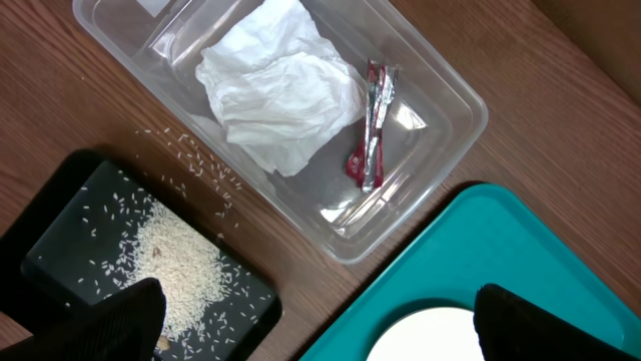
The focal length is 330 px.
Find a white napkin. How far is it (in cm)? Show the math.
Position in the image: (285, 90)
Endpoints: (230, 31), (323, 143)
Size in pixels = sqrt((323 - 230)^2 + (143 - 31)^2) = 146 px
Real size: about 15.5 cm
Depth = focal length * real size / size in pixels = 330 * 15.5 / 146 = 35.0 cm
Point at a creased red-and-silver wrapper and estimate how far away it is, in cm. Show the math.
Position in the image: (364, 169)
Endpoints: (362, 190), (379, 64)
Size in pixels = sqrt((379 - 362)^2 + (190 - 64)^2) = 127 px
Real size: about 12.6 cm
Depth = focal length * real size / size in pixels = 330 * 12.6 / 127 = 32.7 cm
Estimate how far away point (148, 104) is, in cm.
35.8
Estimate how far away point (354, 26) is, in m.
0.36
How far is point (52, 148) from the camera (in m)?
0.35
